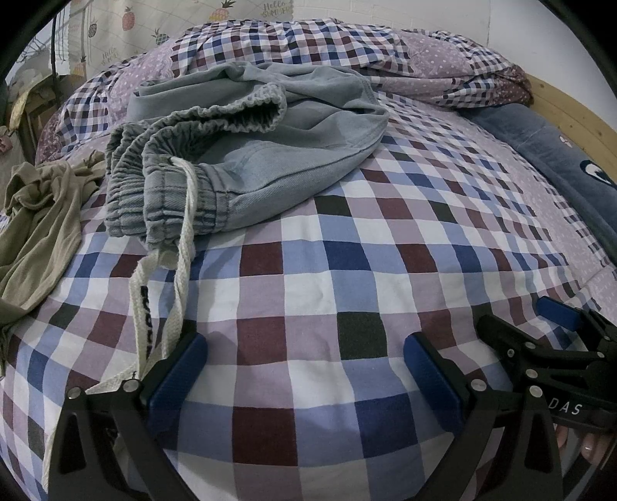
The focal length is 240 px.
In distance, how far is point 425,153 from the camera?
0.831ft

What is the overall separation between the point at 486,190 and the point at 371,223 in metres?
0.212

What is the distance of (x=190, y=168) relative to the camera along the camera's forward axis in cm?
12.3

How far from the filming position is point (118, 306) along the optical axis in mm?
111

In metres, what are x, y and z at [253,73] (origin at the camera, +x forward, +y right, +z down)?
(0.224, -0.064, -0.249)

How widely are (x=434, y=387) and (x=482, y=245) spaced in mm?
150

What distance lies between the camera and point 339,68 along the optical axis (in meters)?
0.229

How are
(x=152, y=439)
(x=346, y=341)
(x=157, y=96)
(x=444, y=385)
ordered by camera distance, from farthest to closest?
(x=157, y=96) > (x=346, y=341) > (x=444, y=385) > (x=152, y=439)

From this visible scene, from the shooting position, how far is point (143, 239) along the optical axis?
13.5cm

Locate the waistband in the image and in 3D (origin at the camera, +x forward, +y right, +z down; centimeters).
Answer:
(161, 200), at (11.2, -7.9, -3.7)

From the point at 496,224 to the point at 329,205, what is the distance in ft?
0.602

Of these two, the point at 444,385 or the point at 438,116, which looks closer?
the point at 444,385

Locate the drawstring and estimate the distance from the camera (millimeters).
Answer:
(181, 250), 114 millimeters

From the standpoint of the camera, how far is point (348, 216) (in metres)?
0.160

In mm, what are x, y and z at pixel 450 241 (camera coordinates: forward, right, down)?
(154, 111, -19)

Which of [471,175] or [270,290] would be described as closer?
[270,290]

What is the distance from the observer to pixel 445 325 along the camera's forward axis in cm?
11.0

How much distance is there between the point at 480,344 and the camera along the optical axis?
0.339ft

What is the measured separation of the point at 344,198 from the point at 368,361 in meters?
0.123
